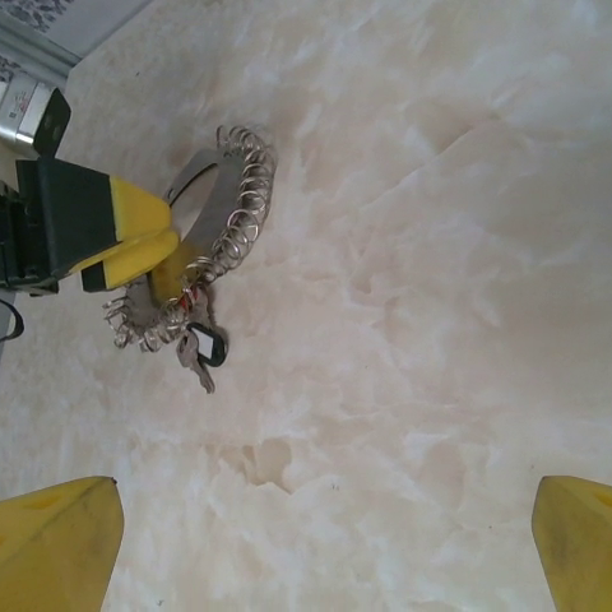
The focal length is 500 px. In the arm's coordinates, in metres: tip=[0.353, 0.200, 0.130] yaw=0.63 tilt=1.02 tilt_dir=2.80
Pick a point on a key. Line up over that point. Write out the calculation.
Key: pixel (188, 344)
Going straight down, the gripper lands at: (553, 489)
Gap right in the picture ≈ -0.225 m
Gap up in the picture ≈ 0.092 m
Picture right, in the arm's axes = (cos(yaw), sin(yaw)) = (cos(0.63), sin(0.63)) = (0.808, 0.589)
Picture up, in the arm's axes = (-sin(yaw), cos(yaw)) = (-0.589, 0.808)
Move = gap right × picture right + gap up × picture up = -0.225 × (0.808, 0.589) + 0.092 × (-0.589, 0.808) = (-0.236, -0.058) m
Goal = tip + move = (0.353, 0.200) + (-0.236, -0.058) = (0.117, 0.142) m
Length of the move = √((-0.236)² + (-0.058)²) = 0.243 m
Lined up before moving (within 0.02 m)? 0.243 ≥ 0.02, so no
